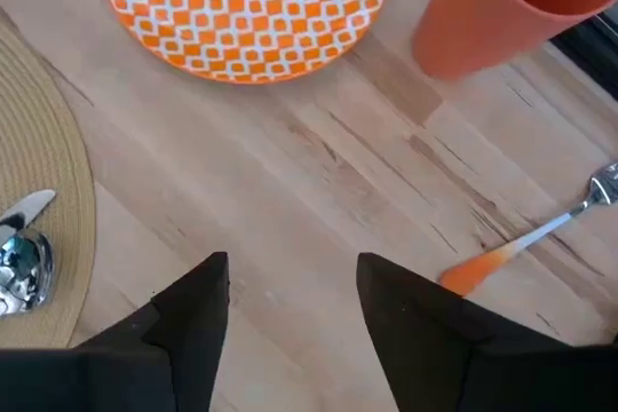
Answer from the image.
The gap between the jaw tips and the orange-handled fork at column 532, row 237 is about 25 centimetres.
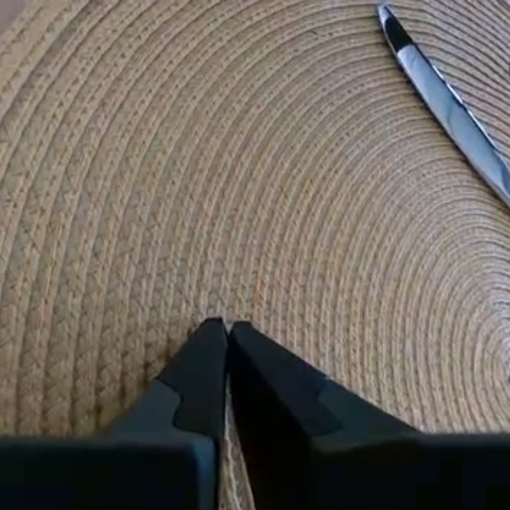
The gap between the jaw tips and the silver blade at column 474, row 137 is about 13 centimetres.
